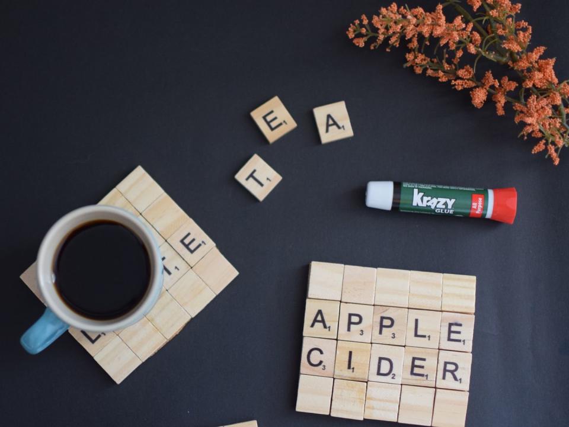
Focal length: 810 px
In camera coordinates, the square tile coaster at <175, 290> has a depth of 443 mm.
The krazy glue tube at <443, 199> lies at roughly 442 mm from the camera.
The camera's distance to the blue mug handle at <43, 332> comes out to 396 mm.
The range from the camera to the wooden scrabble tile at <117, 359> is 441 mm.
The camera's distance to the black coffee at <102, 270> comes out to 412 mm.
The depth at the spot at pixel <512, 247> is 455 mm.
The range from the camera to the spot at pixel <194, 197> is 451 mm.
